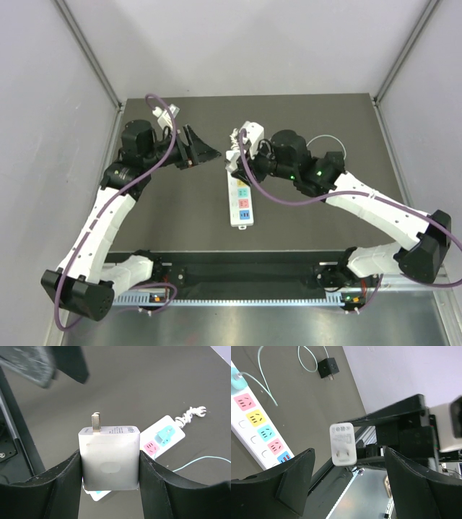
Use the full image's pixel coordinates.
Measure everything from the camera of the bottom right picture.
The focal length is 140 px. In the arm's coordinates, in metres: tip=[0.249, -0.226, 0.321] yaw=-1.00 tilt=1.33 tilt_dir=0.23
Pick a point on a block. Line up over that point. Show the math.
Block: pixel (343, 443)
Going straight down, the gripper lands at: (247, 463)
Error right in the picture ≈ 0.019 m
Error up in the picture ≈ 0.014 m
Picture right, in the arm's axes = (cos(yaw), sin(yaw)) = (cos(-1.00), sin(-1.00)) = (0.540, -0.841)
Picture up, in the arm's axes = (-sin(yaw), cos(yaw)) = (0.841, 0.540)
Move = error right × picture right + error up × picture up = 0.019 × (0.540, -0.841) + 0.014 × (0.841, 0.540) = (0.022, -0.008) m
Target = tip + move = (0.249, -0.226) + (0.022, -0.008) = (0.271, -0.234) m
Distance to move = √(0.022² + (-0.008)²) = 0.023 m
Lined up to begin with (within 0.02 m)? 0.023 ≥ 0.02, so no
